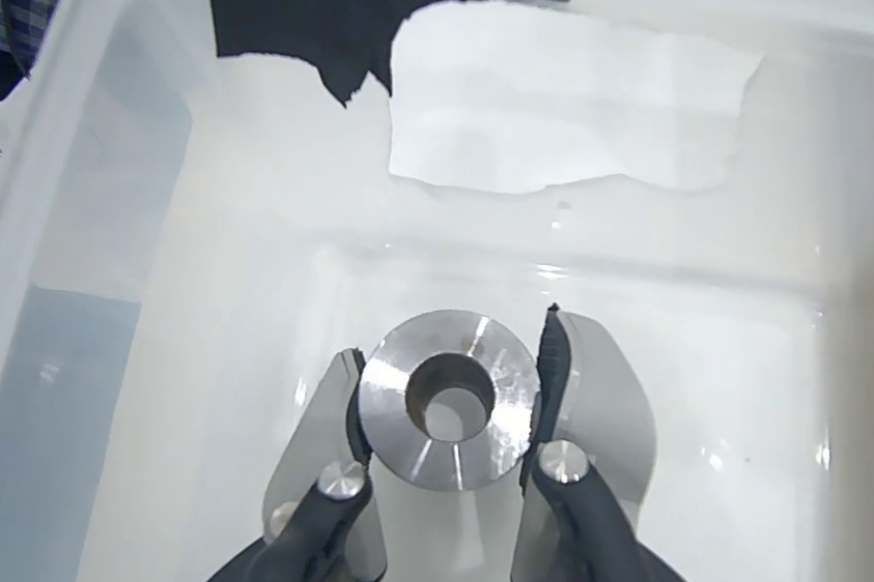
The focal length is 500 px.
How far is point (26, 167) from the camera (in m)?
0.069
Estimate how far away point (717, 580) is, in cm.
14.4
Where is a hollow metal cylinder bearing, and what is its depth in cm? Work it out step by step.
Pixel: (448, 362)
Opposite edges: (432, 489), (461, 311)
Size in pixels = √((461 − 432)² + (489 − 311)²) = 180 px
True size ≈ 3.9 cm
Depth = focal length × true size ÷ size in pixels = 500 × 3.9 ÷ 180 = 10.8 cm
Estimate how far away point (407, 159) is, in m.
0.123
